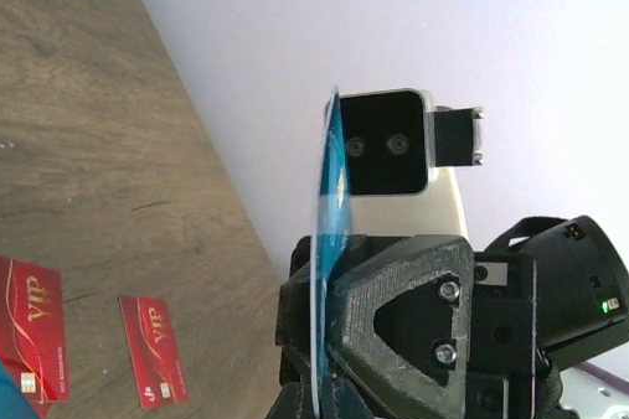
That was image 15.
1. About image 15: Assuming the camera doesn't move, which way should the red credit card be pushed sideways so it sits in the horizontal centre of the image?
Right.
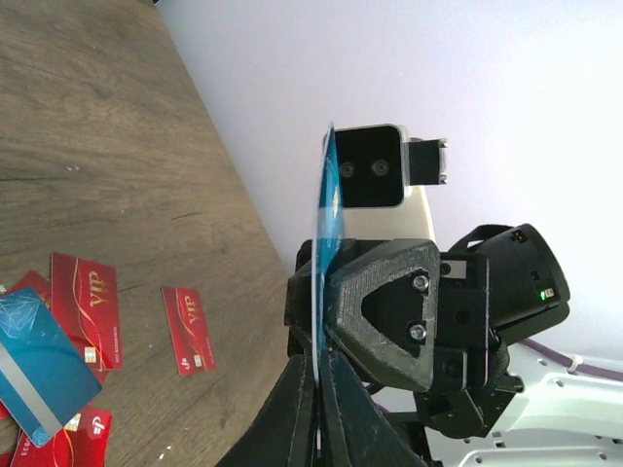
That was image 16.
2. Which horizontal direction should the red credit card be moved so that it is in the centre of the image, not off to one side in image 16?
Right.
